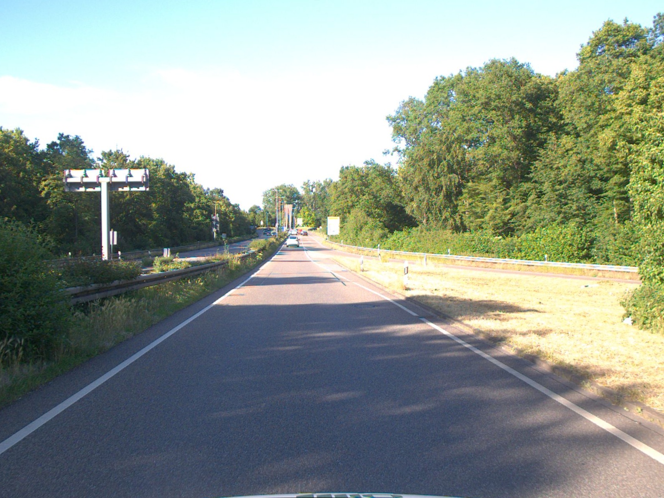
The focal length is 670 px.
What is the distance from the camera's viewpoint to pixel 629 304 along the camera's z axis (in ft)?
56.8

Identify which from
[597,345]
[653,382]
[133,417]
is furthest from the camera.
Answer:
[597,345]

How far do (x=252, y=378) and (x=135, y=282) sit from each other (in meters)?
8.83

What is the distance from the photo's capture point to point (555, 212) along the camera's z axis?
6942 cm

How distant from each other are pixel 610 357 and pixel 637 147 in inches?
406

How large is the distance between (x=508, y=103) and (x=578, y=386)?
6757cm

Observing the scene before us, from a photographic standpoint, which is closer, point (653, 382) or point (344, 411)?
point (344, 411)

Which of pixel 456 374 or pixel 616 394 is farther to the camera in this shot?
pixel 456 374

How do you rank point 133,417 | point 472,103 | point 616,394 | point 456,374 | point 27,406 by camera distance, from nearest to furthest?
point 133,417, point 27,406, point 616,394, point 456,374, point 472,103

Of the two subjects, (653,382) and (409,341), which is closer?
(653,382)

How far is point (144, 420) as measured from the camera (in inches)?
236

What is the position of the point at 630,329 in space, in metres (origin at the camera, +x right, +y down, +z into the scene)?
(6.28, 1.62, 14.31)

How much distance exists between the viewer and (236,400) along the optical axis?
6.68 m

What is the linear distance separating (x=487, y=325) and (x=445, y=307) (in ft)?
12.5

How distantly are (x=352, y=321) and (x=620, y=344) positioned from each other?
5.24 m

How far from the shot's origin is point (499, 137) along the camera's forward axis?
72.3m

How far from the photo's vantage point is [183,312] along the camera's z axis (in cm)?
1558

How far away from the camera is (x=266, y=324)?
13380 mm

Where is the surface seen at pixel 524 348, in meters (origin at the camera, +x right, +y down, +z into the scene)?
(2.85, 1.40, 9.99)

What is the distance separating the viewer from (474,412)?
6.45 metres

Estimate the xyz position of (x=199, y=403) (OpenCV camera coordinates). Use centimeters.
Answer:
(-132, 146, 664)

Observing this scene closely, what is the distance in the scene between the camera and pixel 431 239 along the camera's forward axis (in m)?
67.5

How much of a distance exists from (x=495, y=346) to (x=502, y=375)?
2.51 metres
